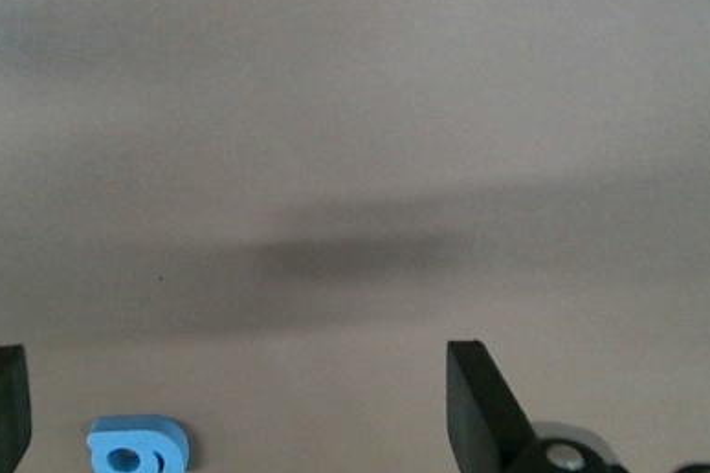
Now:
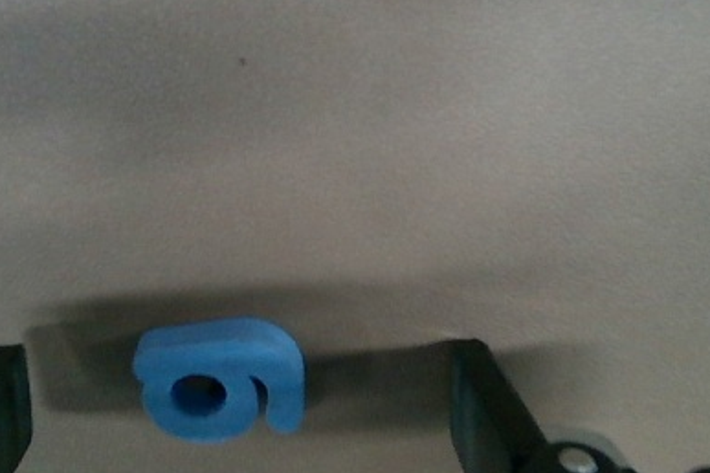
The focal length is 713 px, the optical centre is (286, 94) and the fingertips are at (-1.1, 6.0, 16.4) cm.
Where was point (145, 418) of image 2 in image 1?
[91, 468]
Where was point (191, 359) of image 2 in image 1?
[121, 439]
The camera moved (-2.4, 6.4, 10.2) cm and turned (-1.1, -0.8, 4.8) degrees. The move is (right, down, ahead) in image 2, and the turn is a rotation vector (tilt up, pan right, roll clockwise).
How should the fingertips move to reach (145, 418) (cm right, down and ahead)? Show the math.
In image 1: (91, 468)
Lens distortion: too large to triangulate
Estimated depth ~ 15.2 cm
Right of the camera = (x - centre x) * depth / focal length = (145 - 286) * 15.2 / 713 = -3.0 cm
Down from the camera = (y - centre y) * depth / focal length = (418 - 94) * 15.2 / 713 = 6.9 cm
Offset = (right, down, depth) - fingertips = (-3.0, 6.9, 15.2) - (-1.1, 6.0, 16.4) = (-1.9, 0.9, -1.2) cm
Between the fingers? yes
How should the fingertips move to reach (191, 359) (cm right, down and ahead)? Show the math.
In image 1: (121, 439)
Lens distortion: too large to triangulate
Estimated depth ~ 13.7 cm
Right of the camera = (x - centre x) * depth / focal length = (191 - 286) * 13.7 / 713 = -1.8 cm
Down from the camera = (y - centre y) * depth / focal length = (359 - 94) * 13.7 / 713 = 5.1 cm
Offset = (right, down, depth) - fingertips = (-1.8, 5.1, 13.7) - (-1.1, 6.0, 16.4) = (-0.7, -0.9, -2.7) cm
Between the fingers? maybe
